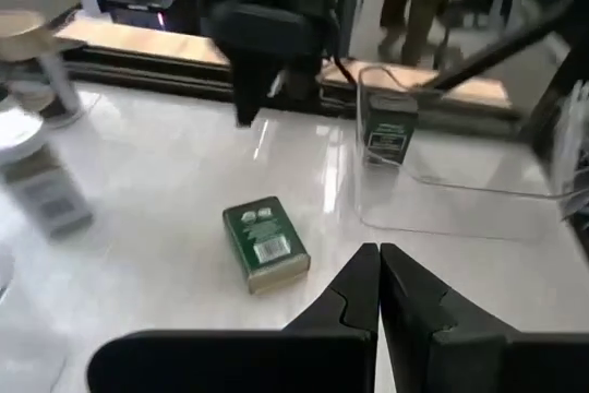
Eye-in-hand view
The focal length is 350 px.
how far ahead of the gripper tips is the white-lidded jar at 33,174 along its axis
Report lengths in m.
0.176 meters
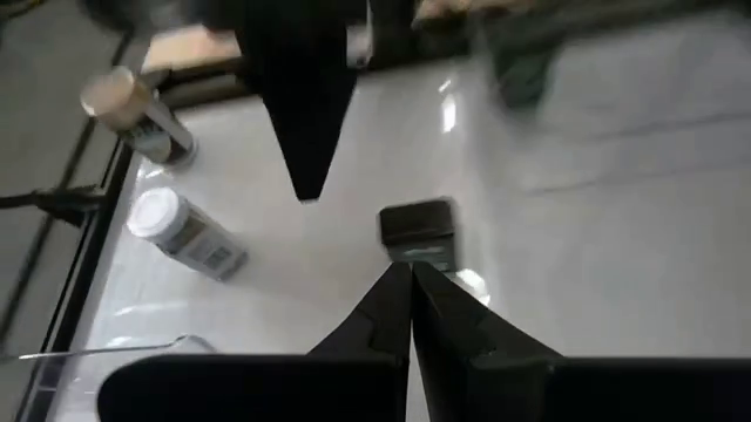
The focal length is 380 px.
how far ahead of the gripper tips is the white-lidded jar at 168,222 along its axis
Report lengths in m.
0.183 meters
